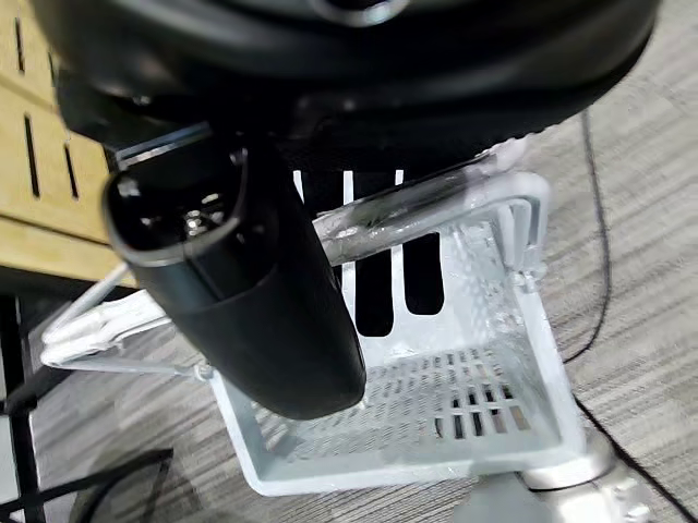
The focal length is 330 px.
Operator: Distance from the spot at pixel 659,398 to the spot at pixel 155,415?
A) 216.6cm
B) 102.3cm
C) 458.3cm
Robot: B
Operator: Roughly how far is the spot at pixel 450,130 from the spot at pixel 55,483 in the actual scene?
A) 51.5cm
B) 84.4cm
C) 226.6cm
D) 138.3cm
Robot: D
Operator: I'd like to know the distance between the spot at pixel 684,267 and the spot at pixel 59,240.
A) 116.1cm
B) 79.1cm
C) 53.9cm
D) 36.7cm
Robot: A
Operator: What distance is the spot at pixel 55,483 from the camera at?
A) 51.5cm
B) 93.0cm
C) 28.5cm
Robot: B
